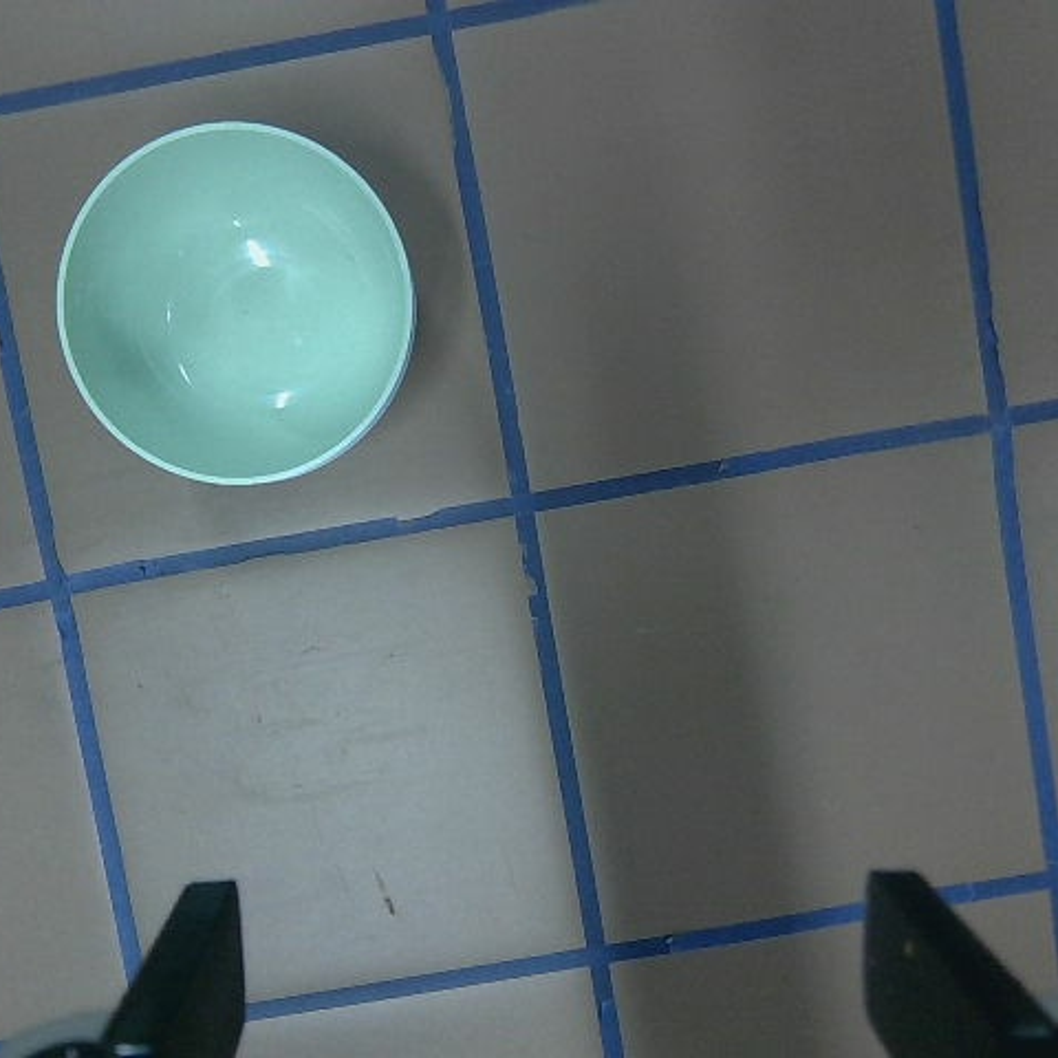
the green bowl at (236, 303), width
I need it in cm.
The green bowl at (236, 303) is approximately 15.1 centimeters in width.
The green bowl at (236, 303) — depth (cm)?
Relative to the camera, the green bowl at (236, 303) sits at a depth of 49.8 centimeters.
